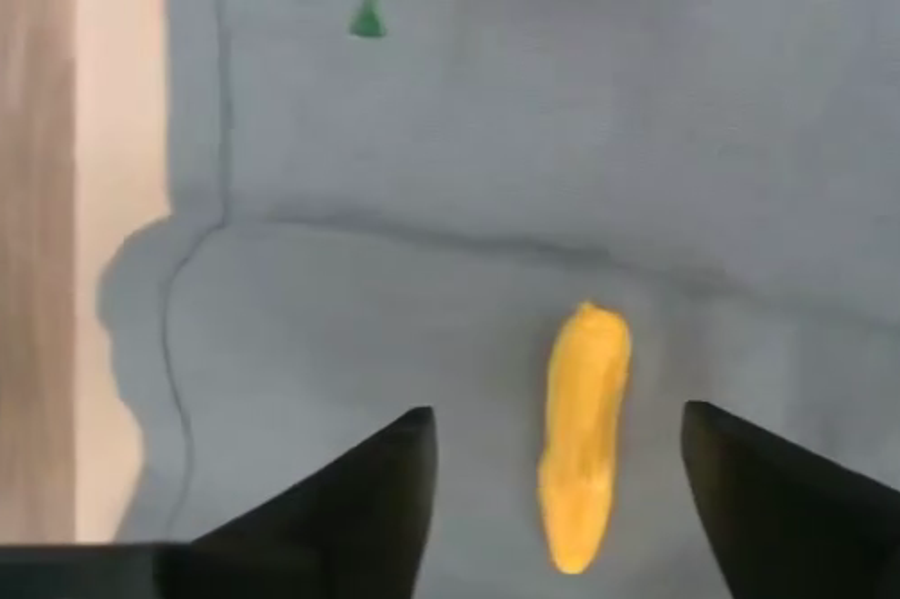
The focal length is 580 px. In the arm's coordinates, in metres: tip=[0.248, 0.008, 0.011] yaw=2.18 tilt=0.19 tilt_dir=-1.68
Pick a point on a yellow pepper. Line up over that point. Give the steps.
Yellow pepper: pixel (581, 436)
Where the gripper would land: (559, 408)
Offset right in the image: about 0.005 m
Offset up in the image: about -0.006 m
Image right, in the arm's axes = (cos(yaw), sin(yaw)) = (cos(2.18), sin(2.18)) = (-0.572, 0.820)
Image up, in the arm's axes = (-sin(yaw), cos(yaw)) = (-0.820, -0.572)
Move = offset right * image right + offset up * image up = 0.005 * (-0.572, 0.820) + (-0.006) * (-0.820, -0.572) = (0.002, 0.008) m
Target = tip + move = (0.248, 0.008) + (0.002, 0.008) = (0.250, 0.016) m
Length of the move = sqrt(0.002^2 + 0.008^2) = 0.008 m
Already lined up (within 0.02 m)? 0.008 < 0.02, so yes
